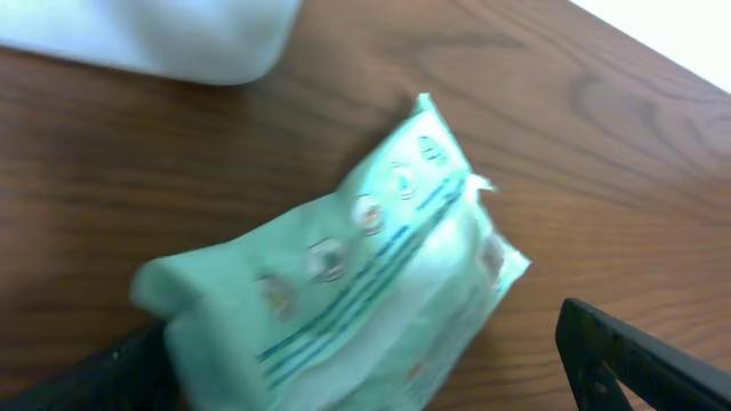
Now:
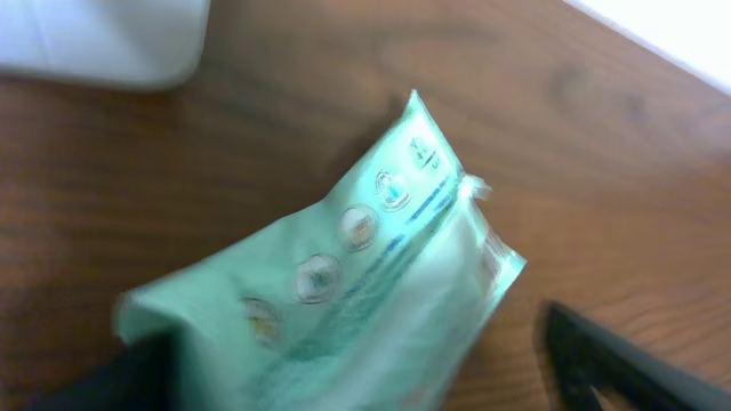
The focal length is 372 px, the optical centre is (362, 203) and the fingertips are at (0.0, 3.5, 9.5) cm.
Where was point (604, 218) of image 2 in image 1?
[615, 218]
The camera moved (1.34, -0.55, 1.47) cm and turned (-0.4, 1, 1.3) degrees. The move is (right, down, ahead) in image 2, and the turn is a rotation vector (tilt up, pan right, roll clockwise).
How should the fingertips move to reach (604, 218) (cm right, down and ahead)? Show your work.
Same point in image 1: (615, 218)
Lens distortion: small
Without the rotation = (615, 218) rotated by (0.4, -1, -1.3) degrees = (606, 210)
Shift in y = 210 - 218 = -8 px, too small to triangulate
Estimated depth: about 22.2 cm
Right of the camera: about 14.6 cm
Down from the camera: about 0.9 cm
From the fingertips = (right, down, depth) - fingertips = (14.6, 0.9, 22.2) - (0.0, 3.5, 9.5) = (14.6, -2.6, 12.7) cm
Would the fingertips close on that exact spot? no
